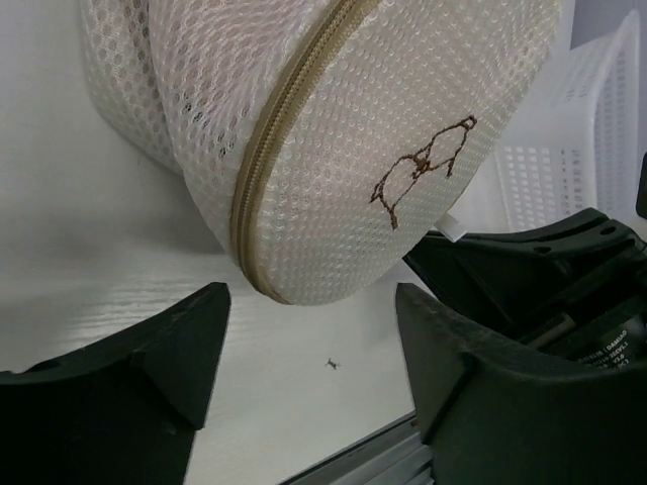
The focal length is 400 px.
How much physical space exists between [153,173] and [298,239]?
8.8cm

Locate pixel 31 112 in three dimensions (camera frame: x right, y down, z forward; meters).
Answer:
(-0.107, -0.049, 0.142)

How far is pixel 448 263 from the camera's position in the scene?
0.778 feet

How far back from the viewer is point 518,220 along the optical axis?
1.564 ft

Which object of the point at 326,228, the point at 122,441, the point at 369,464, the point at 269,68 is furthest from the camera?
the point at 369,464

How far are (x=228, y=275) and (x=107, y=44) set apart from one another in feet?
0.379

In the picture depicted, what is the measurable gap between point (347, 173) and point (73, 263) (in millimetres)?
116

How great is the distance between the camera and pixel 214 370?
0.133 m

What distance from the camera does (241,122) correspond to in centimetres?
10.3

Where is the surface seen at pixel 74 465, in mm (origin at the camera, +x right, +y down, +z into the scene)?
(-41, 35, 63)

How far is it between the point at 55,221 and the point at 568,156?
407 millimetres

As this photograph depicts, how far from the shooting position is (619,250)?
0.202 m

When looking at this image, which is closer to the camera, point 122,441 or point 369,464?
point 122,441

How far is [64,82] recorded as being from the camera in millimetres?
148

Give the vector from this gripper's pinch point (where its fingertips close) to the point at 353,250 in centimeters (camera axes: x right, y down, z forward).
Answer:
(1.6, -1.5, 0.7)

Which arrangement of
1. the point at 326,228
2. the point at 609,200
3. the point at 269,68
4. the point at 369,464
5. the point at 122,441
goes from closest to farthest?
the point at 122,441 < the point at 269,68 < the point at 326,228 < the point at 369,464 < the point at 609,200

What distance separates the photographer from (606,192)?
0.602 m

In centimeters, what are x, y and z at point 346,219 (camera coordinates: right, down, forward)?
(0.7, -1.0, 14.0)

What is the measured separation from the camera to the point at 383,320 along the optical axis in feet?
1.055

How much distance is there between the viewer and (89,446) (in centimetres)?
6.4

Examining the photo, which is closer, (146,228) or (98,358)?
(98,358)

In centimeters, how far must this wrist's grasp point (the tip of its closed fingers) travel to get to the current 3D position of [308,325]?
11.5

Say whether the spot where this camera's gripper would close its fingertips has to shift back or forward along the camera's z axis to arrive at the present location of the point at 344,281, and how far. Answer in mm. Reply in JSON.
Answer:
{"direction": "forward", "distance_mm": 20}

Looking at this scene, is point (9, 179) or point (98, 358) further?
point (9, 179)

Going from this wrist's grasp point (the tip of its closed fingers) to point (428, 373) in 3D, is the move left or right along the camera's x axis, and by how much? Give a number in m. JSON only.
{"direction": "right", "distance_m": 0.033}

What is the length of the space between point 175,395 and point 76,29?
0.143 metres
